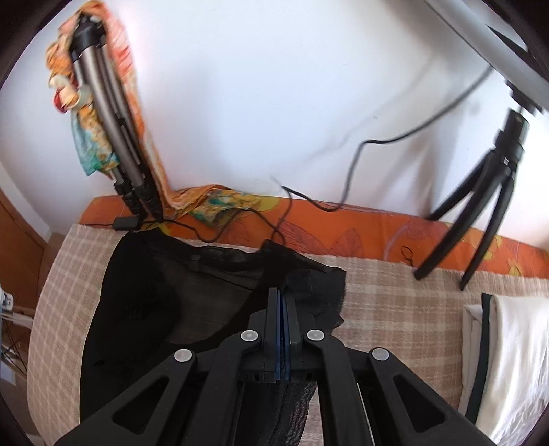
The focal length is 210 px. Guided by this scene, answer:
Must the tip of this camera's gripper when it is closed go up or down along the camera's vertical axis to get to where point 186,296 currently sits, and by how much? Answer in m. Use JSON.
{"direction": "down", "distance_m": 0.027}

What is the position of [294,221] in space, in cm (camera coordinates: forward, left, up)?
(25.8, -2.3, 2.0)

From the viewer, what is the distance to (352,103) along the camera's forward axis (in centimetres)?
15.7

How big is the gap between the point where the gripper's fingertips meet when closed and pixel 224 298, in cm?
9.3

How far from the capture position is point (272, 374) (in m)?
0.06

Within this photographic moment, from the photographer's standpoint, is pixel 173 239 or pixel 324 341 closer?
pixel 324 341

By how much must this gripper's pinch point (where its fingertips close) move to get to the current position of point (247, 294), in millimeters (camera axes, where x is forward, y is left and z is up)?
(72, 29, -20)

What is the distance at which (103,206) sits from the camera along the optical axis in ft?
1.11

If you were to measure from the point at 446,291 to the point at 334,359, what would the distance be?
212 mm

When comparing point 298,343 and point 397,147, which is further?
point 397,147

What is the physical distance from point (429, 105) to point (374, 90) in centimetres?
5.9

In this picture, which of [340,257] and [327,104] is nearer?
[327,104]

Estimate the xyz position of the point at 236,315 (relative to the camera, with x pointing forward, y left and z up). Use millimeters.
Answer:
(189, 37, -74)

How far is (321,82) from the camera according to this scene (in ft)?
0.48

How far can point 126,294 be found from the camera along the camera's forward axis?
197 millimetres

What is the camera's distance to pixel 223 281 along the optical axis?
0.21 m

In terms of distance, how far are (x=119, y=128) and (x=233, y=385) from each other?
9.93 inches

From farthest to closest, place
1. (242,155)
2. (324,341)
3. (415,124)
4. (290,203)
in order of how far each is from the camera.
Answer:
(290,203) → (242,155) → (415,124) → (324,341)

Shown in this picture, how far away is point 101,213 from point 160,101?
291mm

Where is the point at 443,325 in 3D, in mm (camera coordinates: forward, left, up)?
(158, -179, -94)

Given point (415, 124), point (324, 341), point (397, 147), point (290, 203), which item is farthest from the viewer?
point (290, 203)

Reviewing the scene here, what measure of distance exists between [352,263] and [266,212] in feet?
0.41

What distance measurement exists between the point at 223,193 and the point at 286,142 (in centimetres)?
11.1

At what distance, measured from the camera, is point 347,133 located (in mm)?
185

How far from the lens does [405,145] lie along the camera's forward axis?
0.573 ft

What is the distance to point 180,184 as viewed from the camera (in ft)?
0.96

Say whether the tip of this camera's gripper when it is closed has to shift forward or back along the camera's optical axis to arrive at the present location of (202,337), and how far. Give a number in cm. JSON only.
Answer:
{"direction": "forward", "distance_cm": 4.9}
